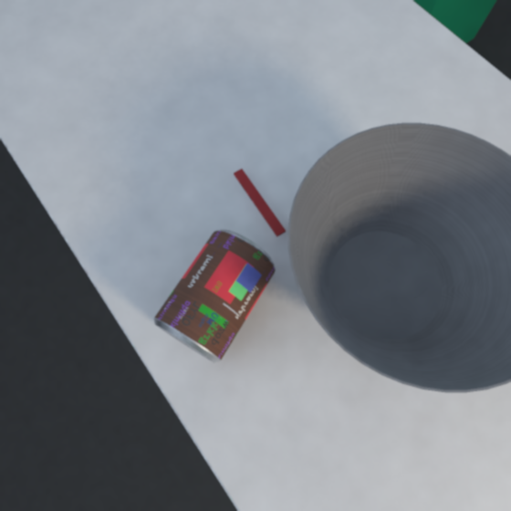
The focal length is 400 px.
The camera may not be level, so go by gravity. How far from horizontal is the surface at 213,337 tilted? 42°
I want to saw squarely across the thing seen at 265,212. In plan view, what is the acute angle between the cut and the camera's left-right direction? 33°
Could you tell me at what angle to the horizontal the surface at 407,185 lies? 65°
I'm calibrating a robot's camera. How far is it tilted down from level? 70°
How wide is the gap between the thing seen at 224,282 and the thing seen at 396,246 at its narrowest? 3 cm
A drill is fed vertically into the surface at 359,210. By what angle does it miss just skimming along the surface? 28°
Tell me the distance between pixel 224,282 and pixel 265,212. 13 cm
